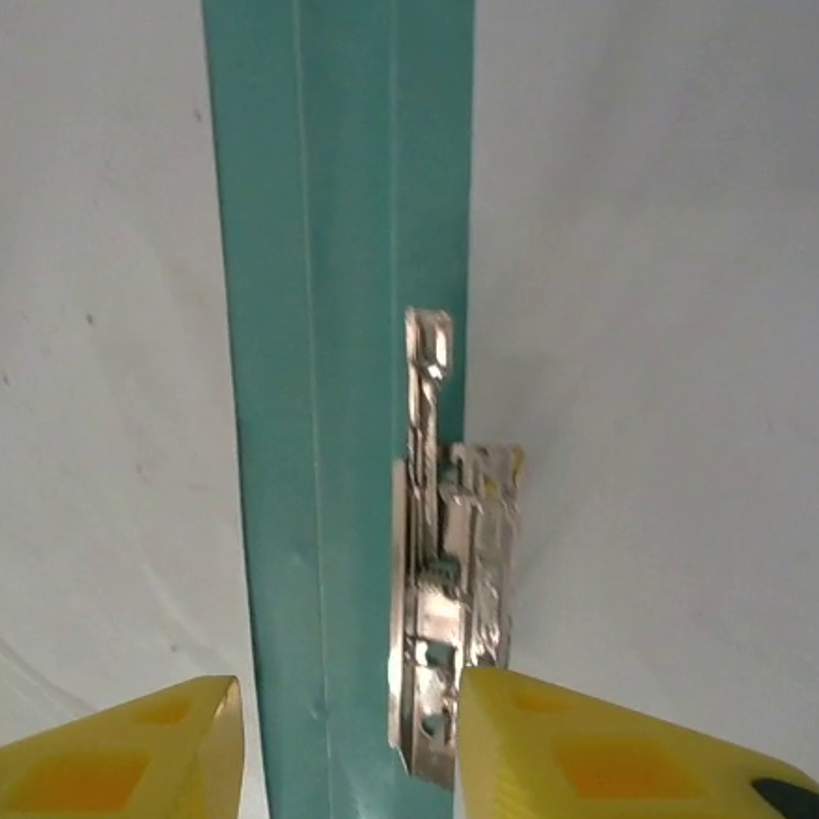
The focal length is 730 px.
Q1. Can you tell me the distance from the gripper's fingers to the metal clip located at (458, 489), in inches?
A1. approx. 3.2 inches

